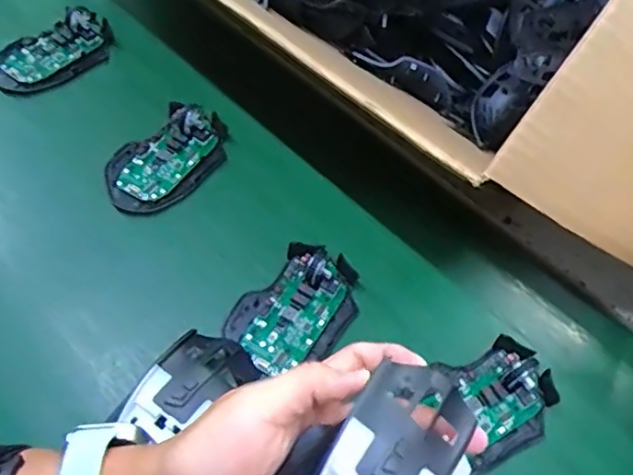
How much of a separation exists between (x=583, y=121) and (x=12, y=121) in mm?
495

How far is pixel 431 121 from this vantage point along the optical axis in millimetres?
478

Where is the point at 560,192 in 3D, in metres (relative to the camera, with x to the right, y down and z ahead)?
(0.150, -0.027, 0.364)

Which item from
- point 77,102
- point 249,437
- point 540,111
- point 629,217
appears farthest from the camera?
point 77,102

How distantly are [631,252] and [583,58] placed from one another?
0.14 metres

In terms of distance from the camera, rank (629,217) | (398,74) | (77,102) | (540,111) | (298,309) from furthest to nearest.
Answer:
1. (77,102)
2. (398,74)
3. (298,309)
4. (629,217)
5. (540,111)

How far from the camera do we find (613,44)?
12.75 inches

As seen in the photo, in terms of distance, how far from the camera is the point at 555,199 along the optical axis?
365 millimetres

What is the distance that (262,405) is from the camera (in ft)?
0.90

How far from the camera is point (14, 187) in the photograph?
24.70 inches

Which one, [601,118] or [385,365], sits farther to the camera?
[601,118]

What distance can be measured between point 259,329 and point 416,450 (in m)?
0.17

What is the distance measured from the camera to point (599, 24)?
31.7 centimetres

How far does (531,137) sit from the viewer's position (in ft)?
1.13

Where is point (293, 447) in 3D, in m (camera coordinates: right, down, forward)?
(-0.012, 0.105, 0.299)

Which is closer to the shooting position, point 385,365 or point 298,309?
point 385,365

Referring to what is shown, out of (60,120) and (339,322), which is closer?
(339,322)

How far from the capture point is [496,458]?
1.267 ft

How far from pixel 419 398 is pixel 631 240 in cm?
19.2

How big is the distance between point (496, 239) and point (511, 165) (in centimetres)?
36.3

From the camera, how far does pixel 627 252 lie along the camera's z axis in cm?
38.5

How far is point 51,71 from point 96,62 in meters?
0.04

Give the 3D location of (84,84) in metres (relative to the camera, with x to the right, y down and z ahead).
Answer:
(-0.219, -0.144, 0.570)
